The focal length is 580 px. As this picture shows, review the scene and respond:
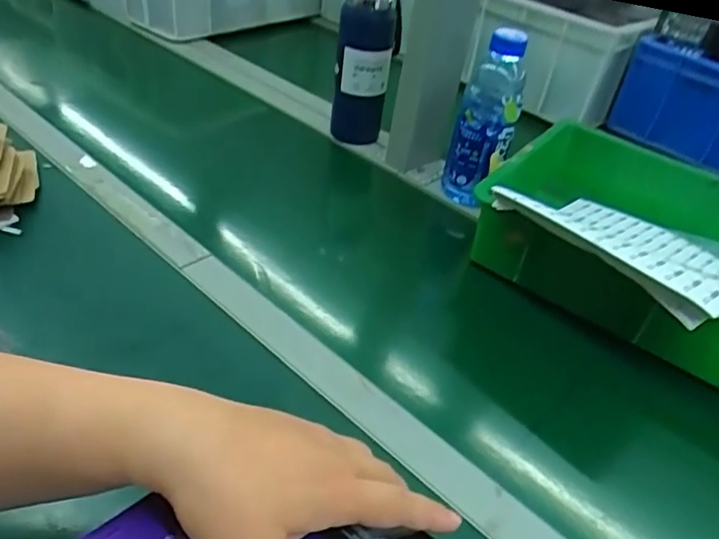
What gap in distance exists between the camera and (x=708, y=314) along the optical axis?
452 mm

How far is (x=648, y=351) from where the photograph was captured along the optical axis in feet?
1.876

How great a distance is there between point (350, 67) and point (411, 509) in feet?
2.057

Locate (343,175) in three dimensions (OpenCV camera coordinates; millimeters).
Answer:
(-25, -154, 947)

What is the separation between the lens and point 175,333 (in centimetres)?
57.4

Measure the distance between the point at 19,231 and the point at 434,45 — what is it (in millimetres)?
506

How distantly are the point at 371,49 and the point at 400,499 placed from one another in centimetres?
62.1

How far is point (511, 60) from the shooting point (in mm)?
659

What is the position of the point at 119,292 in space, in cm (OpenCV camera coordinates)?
(-25.0, 2.4, 60.5)

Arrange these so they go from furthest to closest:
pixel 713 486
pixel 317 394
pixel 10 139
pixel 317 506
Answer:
pixel 10 139 → pixel 713 486 → pixel 317 394 → pixel 317 506

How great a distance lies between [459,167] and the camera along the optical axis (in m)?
0.723

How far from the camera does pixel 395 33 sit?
2.539ft

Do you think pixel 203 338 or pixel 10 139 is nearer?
pixel 203 338

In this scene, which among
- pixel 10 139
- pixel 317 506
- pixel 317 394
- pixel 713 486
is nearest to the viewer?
pixel 317 506

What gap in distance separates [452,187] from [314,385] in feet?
1.178

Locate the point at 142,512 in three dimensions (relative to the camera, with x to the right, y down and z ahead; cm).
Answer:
(-11.3, 12.7, 30.2)

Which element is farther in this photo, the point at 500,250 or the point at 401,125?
the point at 401,125

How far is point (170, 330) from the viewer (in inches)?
22.71

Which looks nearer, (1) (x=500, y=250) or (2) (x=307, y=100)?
(1) (x=500, y=250)

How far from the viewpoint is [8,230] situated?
1.970ft

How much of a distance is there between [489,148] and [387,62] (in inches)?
8.13

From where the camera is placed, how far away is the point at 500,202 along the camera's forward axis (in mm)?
573

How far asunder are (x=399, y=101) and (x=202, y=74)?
1.519 feet
